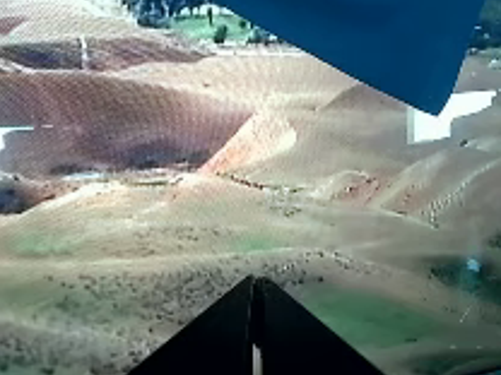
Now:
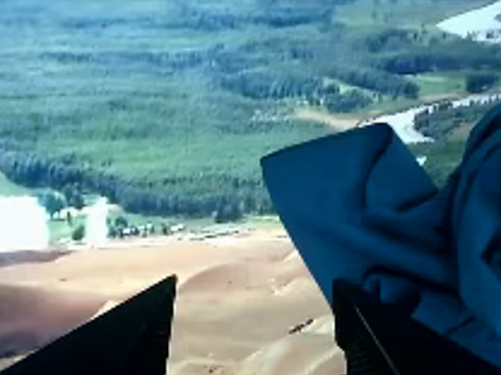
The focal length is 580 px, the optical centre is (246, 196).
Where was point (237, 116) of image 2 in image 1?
out of view
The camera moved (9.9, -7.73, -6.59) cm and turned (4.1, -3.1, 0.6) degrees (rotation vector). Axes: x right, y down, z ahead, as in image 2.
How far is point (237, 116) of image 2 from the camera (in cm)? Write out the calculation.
Same point in image 1: out of view, so can't triangulate
Estimated depth ≈ 40.0 cm
